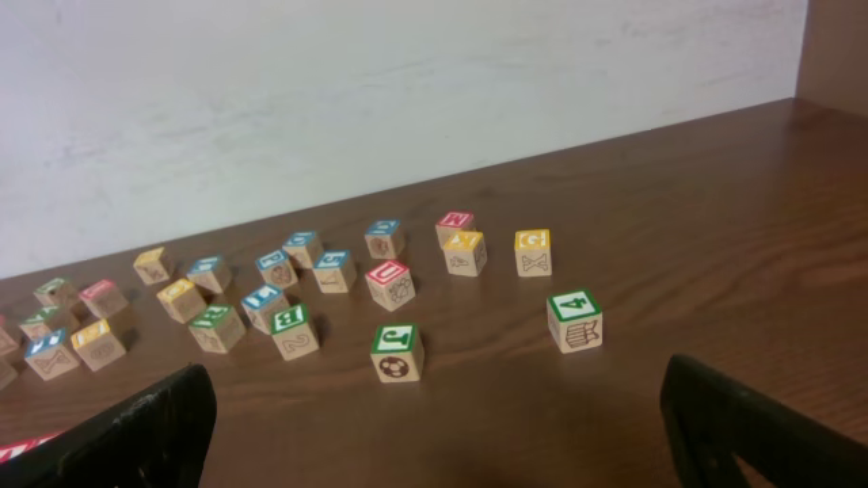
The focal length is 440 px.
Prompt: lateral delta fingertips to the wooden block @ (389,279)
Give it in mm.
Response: Left 36mm

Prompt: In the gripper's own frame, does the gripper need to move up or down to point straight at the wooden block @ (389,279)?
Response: Down

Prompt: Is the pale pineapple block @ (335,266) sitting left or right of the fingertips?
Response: Left

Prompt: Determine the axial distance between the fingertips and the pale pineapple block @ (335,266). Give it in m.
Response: Roughly 0.300m

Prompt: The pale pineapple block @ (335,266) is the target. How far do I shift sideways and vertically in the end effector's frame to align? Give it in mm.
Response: Left 92mm; down 125mm

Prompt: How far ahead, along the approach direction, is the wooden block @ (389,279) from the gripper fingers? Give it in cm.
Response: Roughly 26.3cm

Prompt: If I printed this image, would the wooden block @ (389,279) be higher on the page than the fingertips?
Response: Yes

